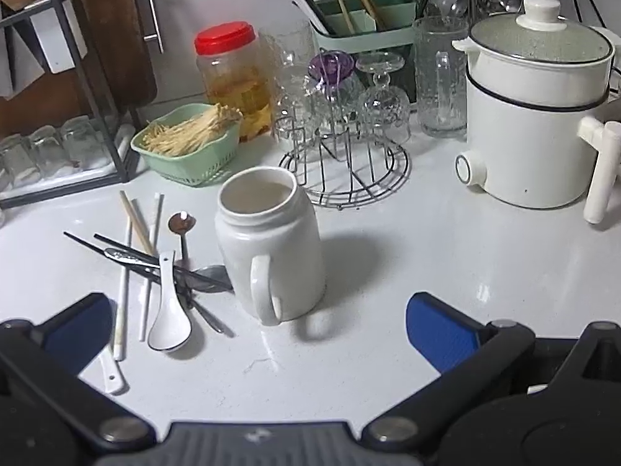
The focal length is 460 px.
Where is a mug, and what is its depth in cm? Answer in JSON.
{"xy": [272, 252], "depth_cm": 35.7}
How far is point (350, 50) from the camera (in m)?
0.615
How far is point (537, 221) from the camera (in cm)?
43.3
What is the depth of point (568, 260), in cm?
37.8
